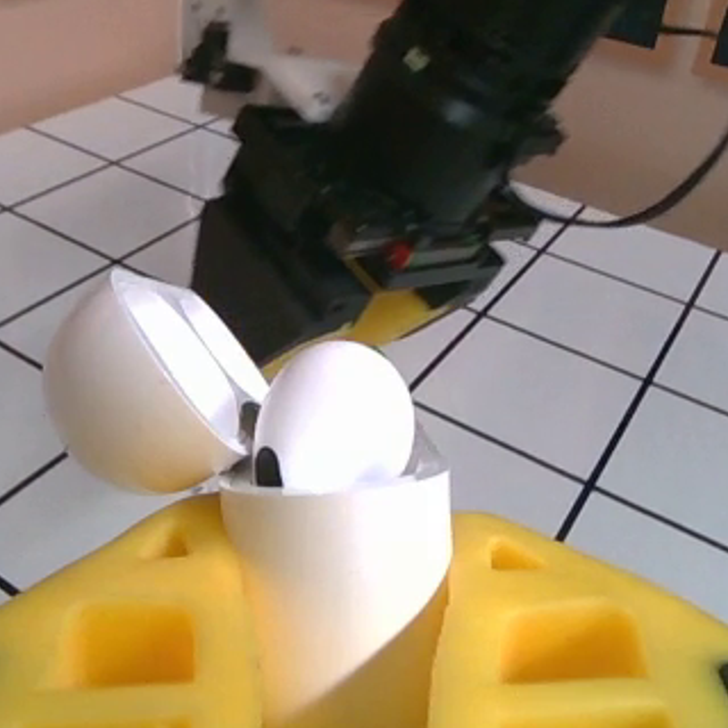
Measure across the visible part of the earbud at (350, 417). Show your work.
Actual span ≈ 1.4 cm
Edge pixels: (258, 417), (412, 417)
Span in the image = 412 - 258 = 154 px
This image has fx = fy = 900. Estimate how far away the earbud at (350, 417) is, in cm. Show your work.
Distance from the camera = focal length × actual span / span in the image = 900 × 1.4 / 154 = 8.2 cm
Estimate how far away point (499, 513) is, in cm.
39.9
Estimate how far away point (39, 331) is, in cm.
48.4
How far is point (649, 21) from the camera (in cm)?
67.2
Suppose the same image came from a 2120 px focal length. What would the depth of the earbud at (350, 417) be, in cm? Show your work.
Distance from the camera = focal length × actual span / span in the image = 2120 × 1.4 / 154 = 19.3 cm
